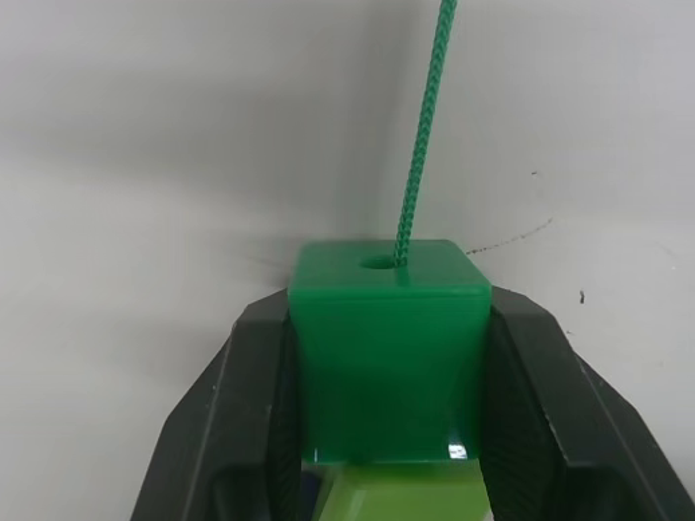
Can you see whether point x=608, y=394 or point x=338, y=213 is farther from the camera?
point x=338, y=213

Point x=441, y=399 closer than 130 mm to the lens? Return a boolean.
true

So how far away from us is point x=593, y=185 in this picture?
95 mm

